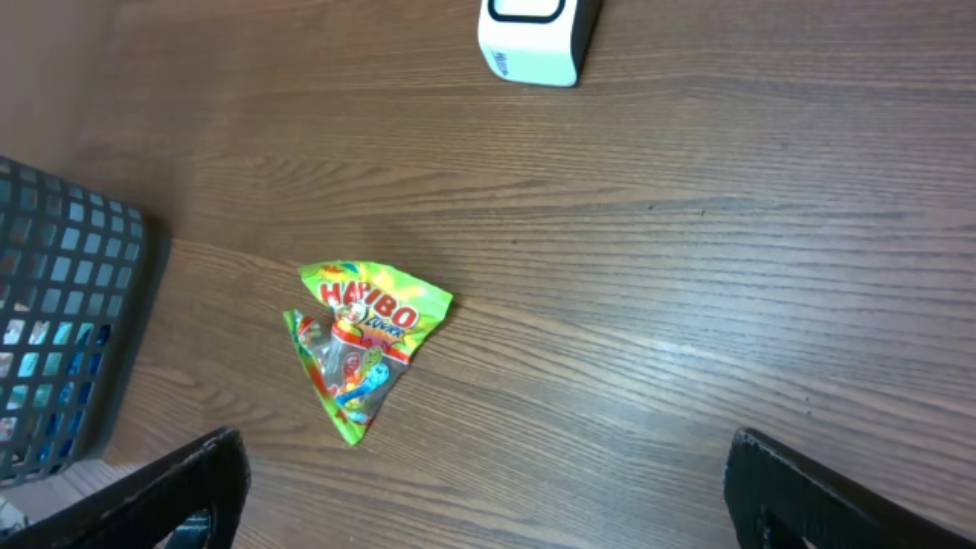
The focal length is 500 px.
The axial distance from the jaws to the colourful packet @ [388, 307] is 319 mm.
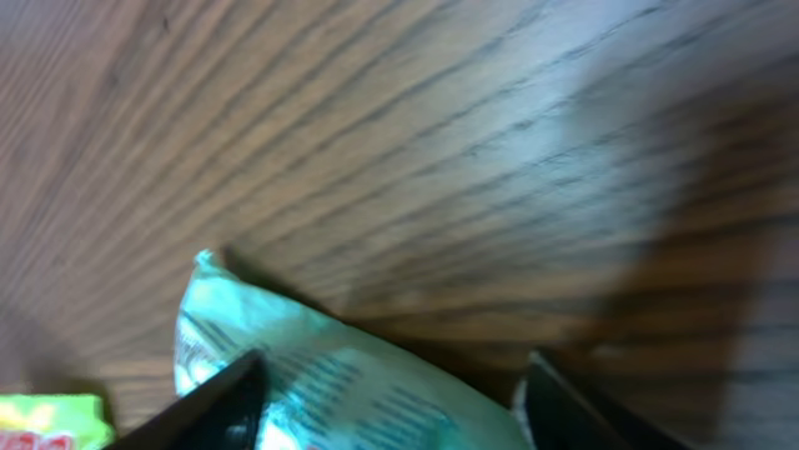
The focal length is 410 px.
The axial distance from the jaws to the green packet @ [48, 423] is 83 mm.
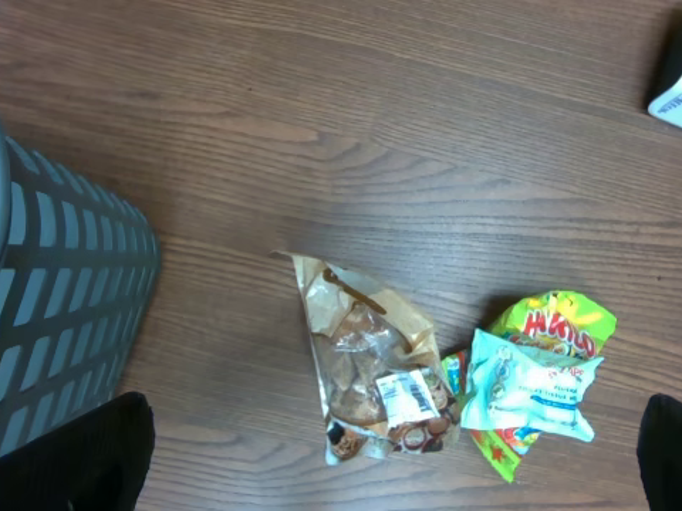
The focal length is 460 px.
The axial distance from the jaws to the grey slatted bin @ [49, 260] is 111 mm.
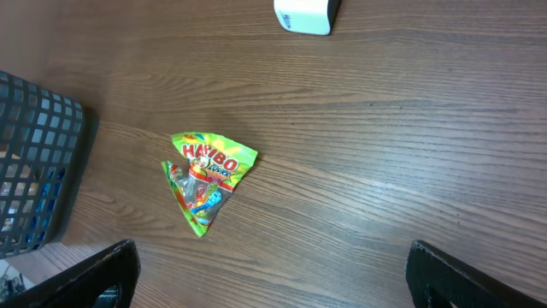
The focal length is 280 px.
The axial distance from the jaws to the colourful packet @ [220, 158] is 330 mm.
